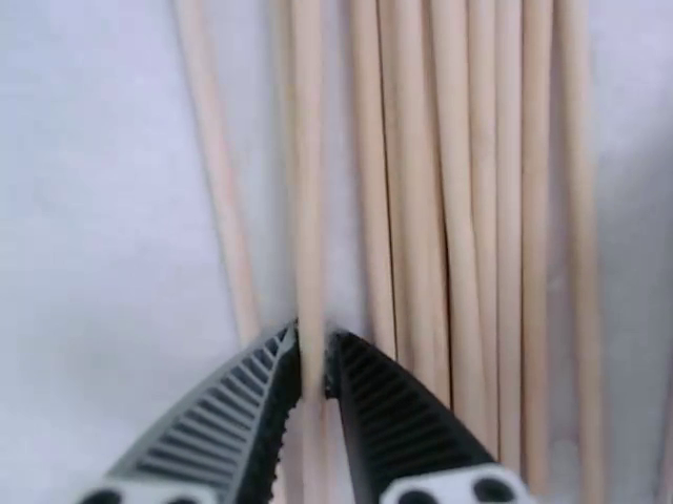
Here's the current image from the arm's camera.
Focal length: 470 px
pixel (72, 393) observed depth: 5.2 inches.
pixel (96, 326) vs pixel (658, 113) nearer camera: Pixel (658, 113).
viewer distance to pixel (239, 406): 3.8 inches.
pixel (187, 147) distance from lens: 4.5 inches.
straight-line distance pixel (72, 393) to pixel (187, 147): 3.0 inches.
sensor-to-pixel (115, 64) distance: 4.3 inches.
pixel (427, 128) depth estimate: 4.0 inches.
